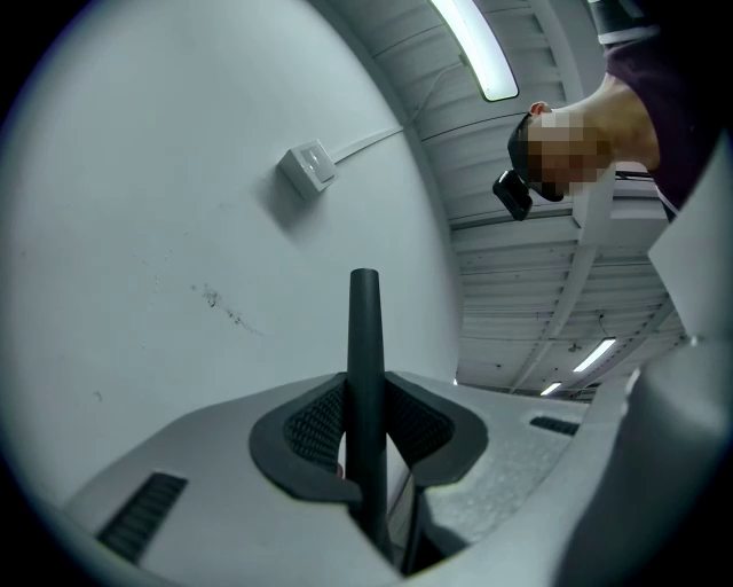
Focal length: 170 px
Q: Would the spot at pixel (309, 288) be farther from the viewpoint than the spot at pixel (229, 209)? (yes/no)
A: Yes
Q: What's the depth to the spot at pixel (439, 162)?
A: Roughly 1152 mm.
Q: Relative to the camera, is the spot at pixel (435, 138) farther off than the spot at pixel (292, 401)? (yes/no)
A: Yes
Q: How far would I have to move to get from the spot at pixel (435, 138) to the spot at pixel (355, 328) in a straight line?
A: I'd say 1576 mm.
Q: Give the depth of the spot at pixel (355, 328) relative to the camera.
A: 105 mm.
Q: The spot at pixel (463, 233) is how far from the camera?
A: Estimated at 1521 mm.
